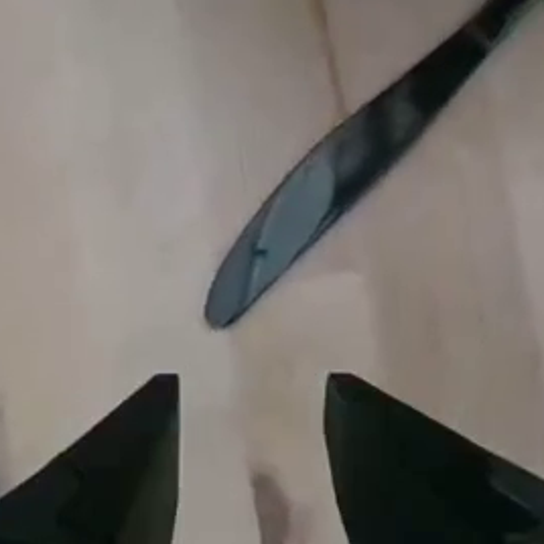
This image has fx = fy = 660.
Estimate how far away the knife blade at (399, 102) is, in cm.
19.6
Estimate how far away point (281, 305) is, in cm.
20.2
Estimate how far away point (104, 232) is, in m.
0.220
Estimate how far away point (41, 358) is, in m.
0.225
